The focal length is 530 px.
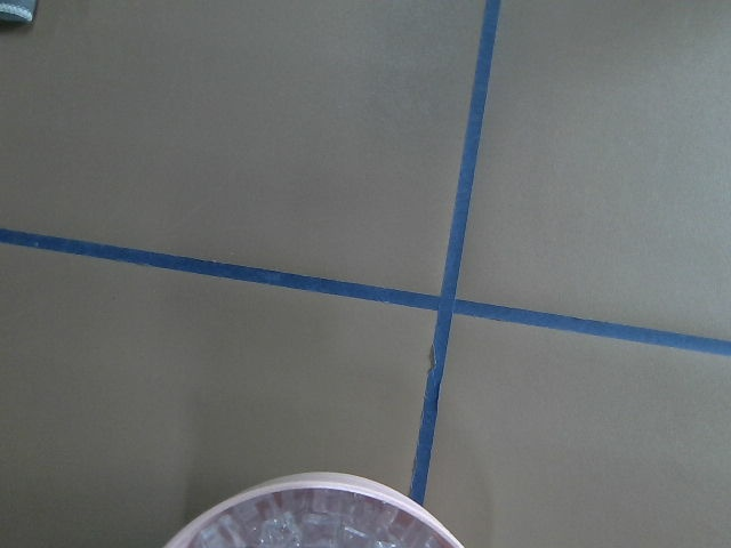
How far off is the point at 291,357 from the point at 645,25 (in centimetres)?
34.1

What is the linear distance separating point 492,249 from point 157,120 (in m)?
0.25

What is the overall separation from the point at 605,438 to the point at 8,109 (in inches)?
18.80

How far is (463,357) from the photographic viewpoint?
0.36 meters

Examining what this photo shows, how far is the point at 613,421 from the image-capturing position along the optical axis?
0.36m

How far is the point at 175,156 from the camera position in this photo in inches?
14.64

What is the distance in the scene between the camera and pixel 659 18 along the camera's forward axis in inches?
14.60

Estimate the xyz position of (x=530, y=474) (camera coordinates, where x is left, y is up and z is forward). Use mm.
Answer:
(-111, -137, 357)

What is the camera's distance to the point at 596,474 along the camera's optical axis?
14.04 inches

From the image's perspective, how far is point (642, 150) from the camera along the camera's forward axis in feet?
1.20

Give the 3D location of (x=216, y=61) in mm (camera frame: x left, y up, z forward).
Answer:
(107, 150, 375)

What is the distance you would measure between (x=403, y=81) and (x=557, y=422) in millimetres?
259

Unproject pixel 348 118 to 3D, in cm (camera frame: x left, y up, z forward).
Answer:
(1.3, 10.8, 37.1)

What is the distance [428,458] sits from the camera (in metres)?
0.36

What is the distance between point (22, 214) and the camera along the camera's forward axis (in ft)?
1.22

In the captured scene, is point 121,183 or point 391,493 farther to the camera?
point 121,183

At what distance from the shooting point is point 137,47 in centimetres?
37.6

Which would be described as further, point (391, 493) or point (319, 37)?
point (319, 37)

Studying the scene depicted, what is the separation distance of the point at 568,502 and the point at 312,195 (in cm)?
27.2

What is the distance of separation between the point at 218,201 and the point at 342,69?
12.8cm

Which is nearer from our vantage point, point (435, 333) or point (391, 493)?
point (391, 493)
